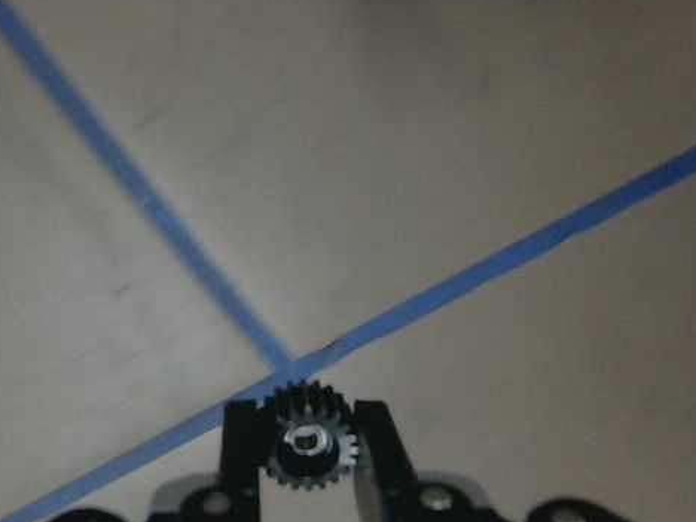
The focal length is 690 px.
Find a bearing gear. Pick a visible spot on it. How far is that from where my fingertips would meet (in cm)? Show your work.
Where the fingertips would meet: pixel (305, 443), depth ≈ 16.0 cm
Bearing gear: pixel (313, 451), depth ≈ 14.1 cm
Ahead = object depth - fingertip depth = 14.1 - 16.0 = -1.9 cm
Right of the fingertips ≈ 0.0 cm
Down from the fingertips ≈ -0.5 cm
Total distance = √(ahead² + right² + down²) = √((-1.9)² + 0.0² + (-0.5)²) = 2.0 cm
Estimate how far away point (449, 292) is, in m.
0.271
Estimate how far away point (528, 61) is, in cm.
23.8
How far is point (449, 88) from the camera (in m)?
0.241
